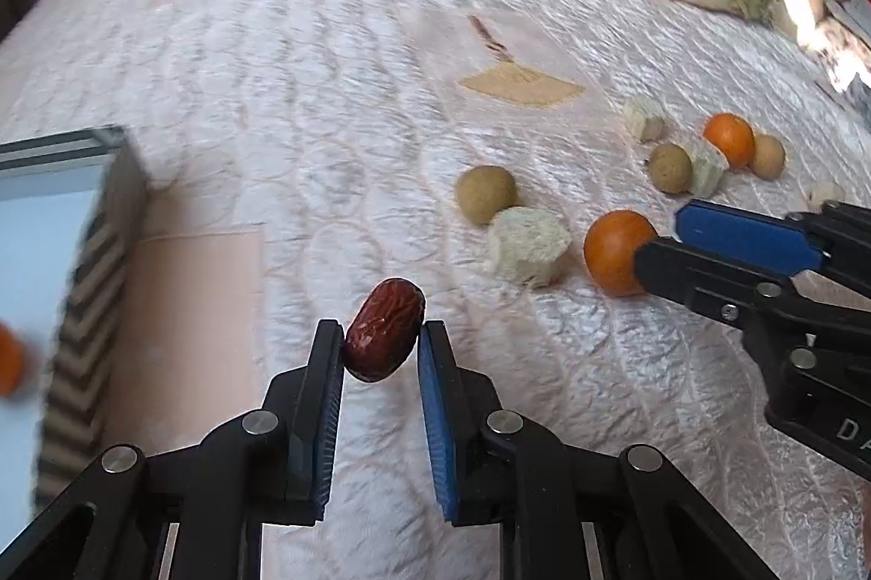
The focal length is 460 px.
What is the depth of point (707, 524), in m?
0.047
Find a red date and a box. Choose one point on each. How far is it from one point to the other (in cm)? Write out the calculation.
Red date: at (384, 330), depth: about 11.5 cm
Box: at (83, 307), depth: about 12.7 cm
Difference across the image: about 9.7 cm
Depth difference = 12.7 - 11.5 = 1.2 cm
Distance = sqrt(difference across the image^2 + depth difference^2) = sqrt(9.7^2 + 1.2^2) = 9.8 cm
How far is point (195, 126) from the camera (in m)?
0.220
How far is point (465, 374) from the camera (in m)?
0.098
